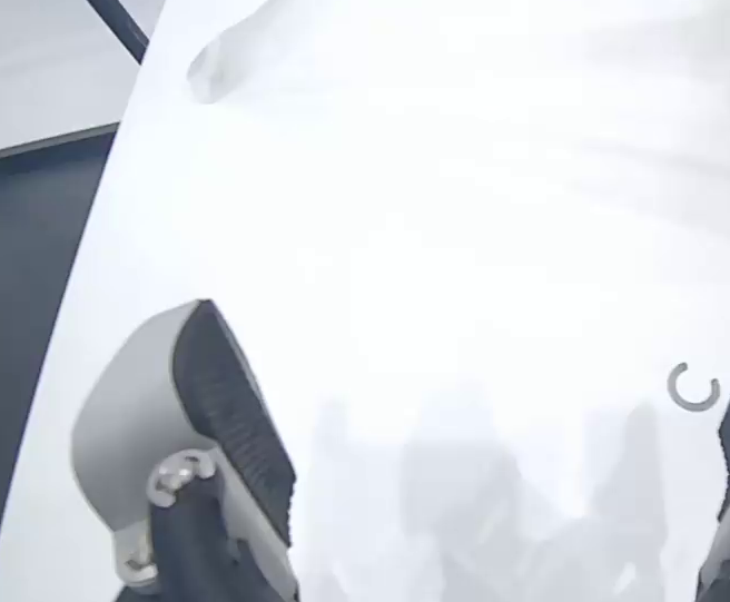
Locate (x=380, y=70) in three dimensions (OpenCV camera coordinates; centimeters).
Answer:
(0.8, -12.6, 29.8)

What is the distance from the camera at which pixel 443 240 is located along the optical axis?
0.773 ft

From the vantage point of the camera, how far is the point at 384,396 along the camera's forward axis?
0.696ft

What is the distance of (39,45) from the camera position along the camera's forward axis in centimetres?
176.8

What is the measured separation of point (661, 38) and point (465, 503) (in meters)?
0.244

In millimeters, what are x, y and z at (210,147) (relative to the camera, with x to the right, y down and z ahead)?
(-82, -83, 312)

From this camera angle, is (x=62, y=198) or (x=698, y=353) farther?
(x=62, y=198)

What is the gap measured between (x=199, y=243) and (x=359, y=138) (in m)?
0.094

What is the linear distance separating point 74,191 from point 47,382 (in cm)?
53.6

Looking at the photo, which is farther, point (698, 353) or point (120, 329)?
point (120, 329)

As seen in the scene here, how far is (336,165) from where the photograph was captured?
10.89 inches

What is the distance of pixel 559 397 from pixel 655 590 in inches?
2.79

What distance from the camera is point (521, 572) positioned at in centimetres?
16.6

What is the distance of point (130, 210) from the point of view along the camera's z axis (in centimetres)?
30.7

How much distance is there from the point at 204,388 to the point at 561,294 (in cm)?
14.9

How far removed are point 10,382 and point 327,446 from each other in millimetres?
544

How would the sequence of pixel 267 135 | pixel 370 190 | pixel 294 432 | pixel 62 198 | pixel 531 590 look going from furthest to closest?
pixel 62 198
pixel 267 135
pixel 370 190
pixel 294 432
pixel 531 590

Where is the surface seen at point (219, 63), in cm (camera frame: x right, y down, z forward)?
(-8.1, -13.5, 32.7)

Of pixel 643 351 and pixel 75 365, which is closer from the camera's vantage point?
pixel 643 351

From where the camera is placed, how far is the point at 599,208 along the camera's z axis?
215mm

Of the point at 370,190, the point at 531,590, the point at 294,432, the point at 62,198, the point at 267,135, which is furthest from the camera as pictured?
the point at 62,198

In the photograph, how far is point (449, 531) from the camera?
18.0 cm

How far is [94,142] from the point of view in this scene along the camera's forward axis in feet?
2.469
